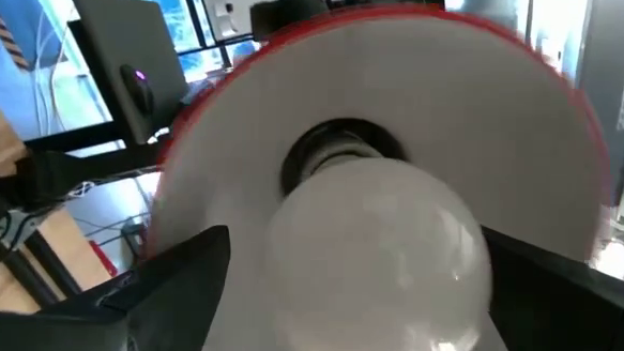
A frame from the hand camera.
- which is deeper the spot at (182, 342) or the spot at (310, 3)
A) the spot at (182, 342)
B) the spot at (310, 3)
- B
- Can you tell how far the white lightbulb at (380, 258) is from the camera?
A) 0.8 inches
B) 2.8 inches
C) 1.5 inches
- B
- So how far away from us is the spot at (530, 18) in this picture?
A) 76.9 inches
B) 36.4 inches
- A
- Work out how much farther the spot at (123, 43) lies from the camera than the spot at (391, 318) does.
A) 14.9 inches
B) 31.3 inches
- B
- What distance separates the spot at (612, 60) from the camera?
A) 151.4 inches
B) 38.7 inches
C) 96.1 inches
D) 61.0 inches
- D
